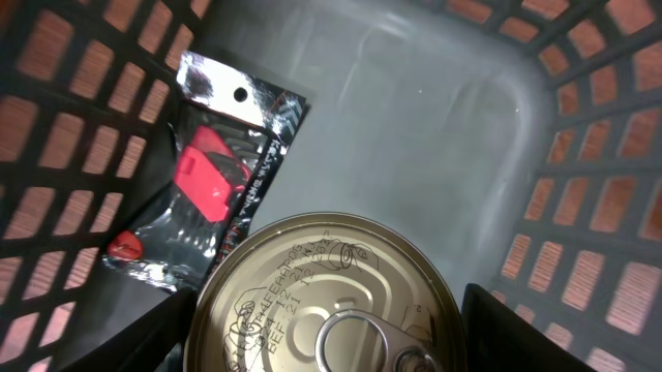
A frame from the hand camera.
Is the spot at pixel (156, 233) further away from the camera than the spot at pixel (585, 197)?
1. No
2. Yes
2. Yes
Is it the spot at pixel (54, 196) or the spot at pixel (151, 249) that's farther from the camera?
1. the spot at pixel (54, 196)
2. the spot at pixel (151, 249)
2. the spot at pixel (151, 249)
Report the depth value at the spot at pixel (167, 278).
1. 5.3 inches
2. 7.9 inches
2. 7.9 inches
